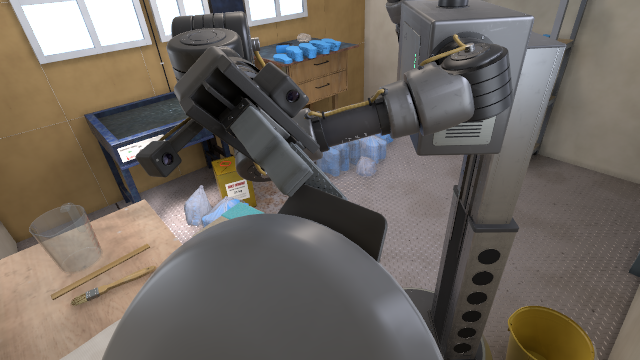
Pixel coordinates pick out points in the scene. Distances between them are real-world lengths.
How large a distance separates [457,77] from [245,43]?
0.321m

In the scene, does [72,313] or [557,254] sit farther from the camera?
[557,254]

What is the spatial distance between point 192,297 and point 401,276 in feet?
6.179

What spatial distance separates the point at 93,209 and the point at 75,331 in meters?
2.246

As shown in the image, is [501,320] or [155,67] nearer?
[501,320]

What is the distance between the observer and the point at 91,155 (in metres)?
2.493

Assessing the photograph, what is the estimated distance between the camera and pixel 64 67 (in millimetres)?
2202

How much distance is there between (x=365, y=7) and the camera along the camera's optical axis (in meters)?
3.742

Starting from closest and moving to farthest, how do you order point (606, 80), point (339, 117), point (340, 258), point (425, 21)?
point (340, 258) → point (339, 117) → point (425, 21) → point (606, 80)

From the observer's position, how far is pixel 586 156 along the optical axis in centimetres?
273.8

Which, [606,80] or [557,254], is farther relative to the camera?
[606,80]

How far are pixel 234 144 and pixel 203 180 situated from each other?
2.852 m

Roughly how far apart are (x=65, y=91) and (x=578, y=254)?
336.5 cm

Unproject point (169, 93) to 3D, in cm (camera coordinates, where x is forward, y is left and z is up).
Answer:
(264.4, 116.5, 66.9)

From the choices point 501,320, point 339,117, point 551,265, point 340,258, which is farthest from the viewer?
point 551,265

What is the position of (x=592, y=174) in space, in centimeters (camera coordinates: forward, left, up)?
(269.3, -214.8, 4.3)

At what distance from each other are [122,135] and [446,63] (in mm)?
2106

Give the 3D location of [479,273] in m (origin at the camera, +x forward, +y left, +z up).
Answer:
(1.015, -0.474, -0.278)

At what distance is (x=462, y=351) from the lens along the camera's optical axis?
48.49 inches

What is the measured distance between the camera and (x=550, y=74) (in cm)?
71.3

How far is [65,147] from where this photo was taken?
2367mm

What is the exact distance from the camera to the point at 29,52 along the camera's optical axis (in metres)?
2.064

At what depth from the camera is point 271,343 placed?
0.556ft
